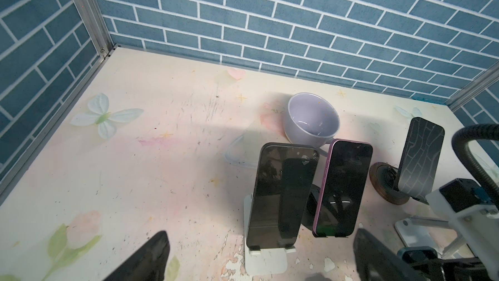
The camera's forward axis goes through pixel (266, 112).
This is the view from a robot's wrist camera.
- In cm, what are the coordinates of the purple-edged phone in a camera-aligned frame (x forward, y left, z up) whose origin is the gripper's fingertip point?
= 18.6, -13.5, 1.6
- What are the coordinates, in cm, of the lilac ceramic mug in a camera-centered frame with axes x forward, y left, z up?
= 45.5, -12.3, 2.5
